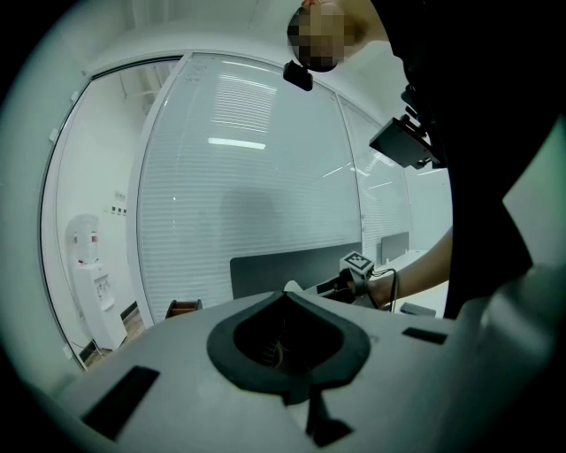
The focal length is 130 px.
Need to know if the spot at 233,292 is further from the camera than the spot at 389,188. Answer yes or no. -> No
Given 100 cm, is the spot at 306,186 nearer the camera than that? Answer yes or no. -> Yes
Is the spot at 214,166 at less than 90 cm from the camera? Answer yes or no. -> Yes
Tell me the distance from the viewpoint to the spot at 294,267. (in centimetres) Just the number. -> 59.3
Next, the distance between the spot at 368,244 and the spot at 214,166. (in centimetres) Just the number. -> 105.2
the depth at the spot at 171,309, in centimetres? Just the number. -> 31.5
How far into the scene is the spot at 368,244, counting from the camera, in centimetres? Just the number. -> 86.7
